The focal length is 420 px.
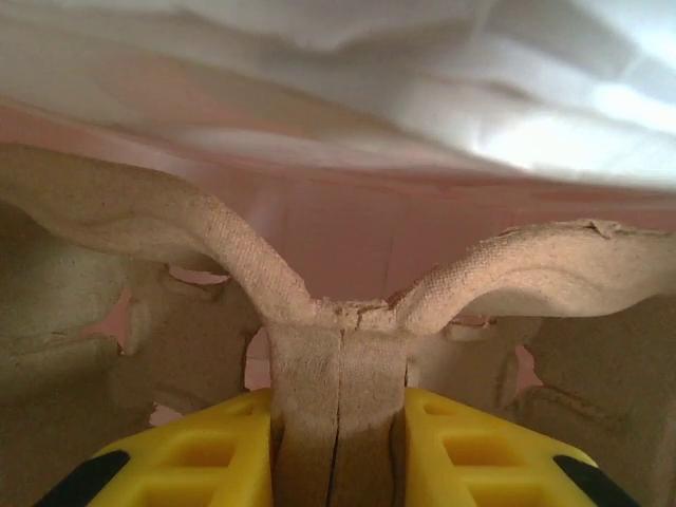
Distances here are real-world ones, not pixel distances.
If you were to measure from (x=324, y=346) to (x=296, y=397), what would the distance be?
0.01 metres

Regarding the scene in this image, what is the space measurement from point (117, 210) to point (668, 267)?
0.345 feet

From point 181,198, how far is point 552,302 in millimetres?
73

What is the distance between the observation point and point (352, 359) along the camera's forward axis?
0.234 feet

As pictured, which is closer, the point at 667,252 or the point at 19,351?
the point at 667,252

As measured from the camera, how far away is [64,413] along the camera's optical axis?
113 millimetres

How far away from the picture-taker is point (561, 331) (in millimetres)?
127

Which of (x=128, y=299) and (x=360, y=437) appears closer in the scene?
(x=360, y=437)

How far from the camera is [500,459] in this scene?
0.225ft

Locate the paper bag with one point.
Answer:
(349, 100)

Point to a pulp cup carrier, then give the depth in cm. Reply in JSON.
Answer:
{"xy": [338, 359], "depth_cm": 7.1}

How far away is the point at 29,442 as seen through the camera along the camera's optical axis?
0.352 feet

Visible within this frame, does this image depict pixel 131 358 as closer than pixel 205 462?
No

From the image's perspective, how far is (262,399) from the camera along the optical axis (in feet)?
0.27

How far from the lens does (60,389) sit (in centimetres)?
11.2

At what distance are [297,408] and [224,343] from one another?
0.05 metres

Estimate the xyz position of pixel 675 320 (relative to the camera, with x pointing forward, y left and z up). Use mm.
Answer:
(104, -86, -17)

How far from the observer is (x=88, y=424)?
0.388 ft

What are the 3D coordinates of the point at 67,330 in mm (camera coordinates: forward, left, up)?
(111, 71, -20)
